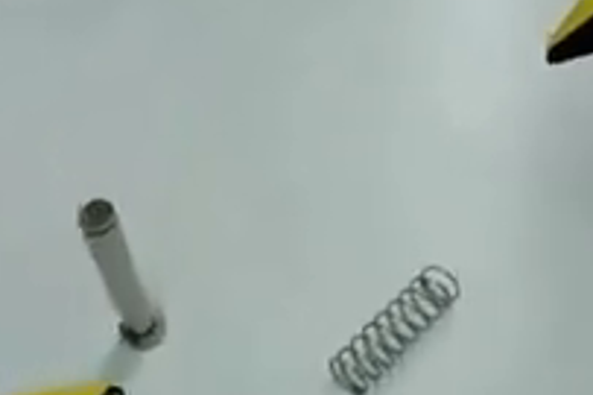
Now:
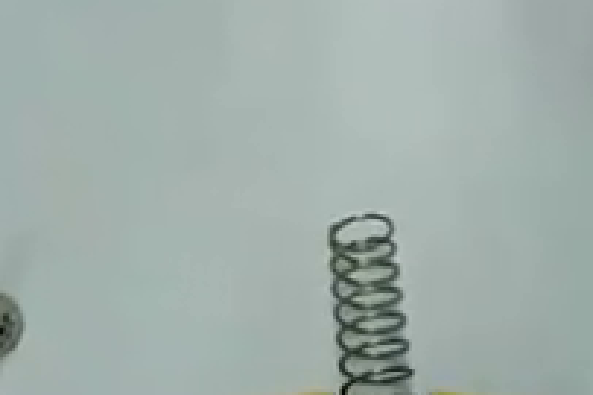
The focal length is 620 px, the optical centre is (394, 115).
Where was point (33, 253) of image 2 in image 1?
[176, 282]
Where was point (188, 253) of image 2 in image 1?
[293, 296]
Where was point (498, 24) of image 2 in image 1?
[536, 161]
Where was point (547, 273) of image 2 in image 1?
[544, 339]
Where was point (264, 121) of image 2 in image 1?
[355, 214]
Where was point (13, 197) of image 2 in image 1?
[161, 242]
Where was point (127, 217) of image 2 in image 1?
[250, 267]
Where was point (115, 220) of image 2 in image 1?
[241, 268]
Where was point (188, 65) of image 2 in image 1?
[301, 167]
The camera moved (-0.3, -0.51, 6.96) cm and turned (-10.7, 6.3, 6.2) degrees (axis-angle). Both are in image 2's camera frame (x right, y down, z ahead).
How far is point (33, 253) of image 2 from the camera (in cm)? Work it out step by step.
In image 1: (176, 282)
Lens distortion: too large to triangulate
Depth by eye ≈ 14.2 cm
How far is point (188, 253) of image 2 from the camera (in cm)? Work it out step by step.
In image 1: (293, 296)
Lens distortion: too large to triangulate
Depth by eye ≈ 14.6 cm
